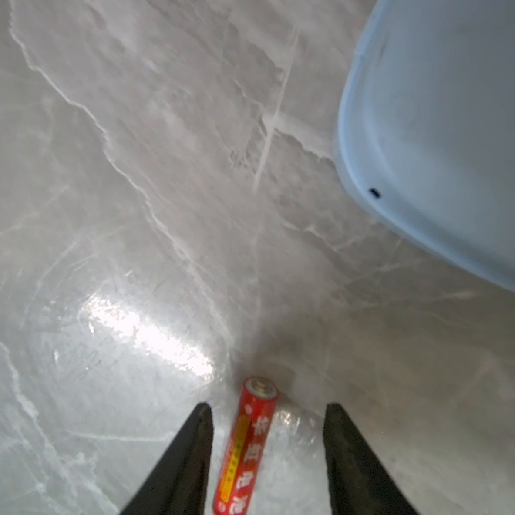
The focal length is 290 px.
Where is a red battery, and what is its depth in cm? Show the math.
Position in the image: (257, 403)
Opposite edges: (227, 443), (262, 452)
Size in pixels = √((262 - 227)² + (452 - 443)²) = 36 px
Physical size ≈ 1.2 cm
Depth = focal length · physical size / size in pixels = 290 · 1.2 / 36 = 9.7 cm
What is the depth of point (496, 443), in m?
0.110
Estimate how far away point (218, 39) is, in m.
0.101
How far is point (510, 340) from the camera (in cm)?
10.5
